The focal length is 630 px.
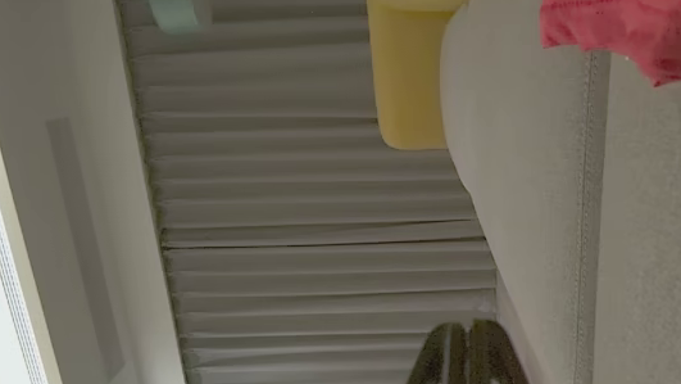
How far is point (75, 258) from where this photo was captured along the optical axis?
145.07 inches

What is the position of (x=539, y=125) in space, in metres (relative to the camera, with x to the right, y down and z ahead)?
(0.204, -0.071, 0.646)

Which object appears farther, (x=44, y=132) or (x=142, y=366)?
(x=142, y=366)

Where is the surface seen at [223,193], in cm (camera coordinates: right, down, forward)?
(-66.1, 2.1, 391.8)

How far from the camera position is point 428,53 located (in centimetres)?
278.1

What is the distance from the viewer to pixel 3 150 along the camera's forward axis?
126.06 inches

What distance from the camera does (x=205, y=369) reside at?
4180 millimetres

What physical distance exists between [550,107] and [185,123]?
11.225 feet

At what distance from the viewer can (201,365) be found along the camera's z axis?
4174mm

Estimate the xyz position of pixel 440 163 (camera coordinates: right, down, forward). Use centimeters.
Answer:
(58.2, -16.7, 371.0)

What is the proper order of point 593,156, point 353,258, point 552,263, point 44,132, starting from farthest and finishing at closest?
point 353,258, point 44,132, point 552,263, point 593,156

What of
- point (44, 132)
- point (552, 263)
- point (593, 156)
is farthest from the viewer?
point (44, 132)

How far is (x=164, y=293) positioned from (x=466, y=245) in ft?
6.07

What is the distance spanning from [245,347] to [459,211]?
1.62m

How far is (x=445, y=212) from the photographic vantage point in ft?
12.39

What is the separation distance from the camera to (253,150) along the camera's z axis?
3843mm

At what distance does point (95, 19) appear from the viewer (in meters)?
3.75

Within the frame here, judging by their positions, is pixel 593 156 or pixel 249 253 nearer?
pixel 593 156

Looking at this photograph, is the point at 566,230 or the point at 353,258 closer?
the point at 566,230

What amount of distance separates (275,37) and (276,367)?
2.00m

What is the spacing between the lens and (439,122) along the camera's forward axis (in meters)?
2.95

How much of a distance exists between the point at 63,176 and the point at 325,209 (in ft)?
4.47

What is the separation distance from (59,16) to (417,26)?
2.01m
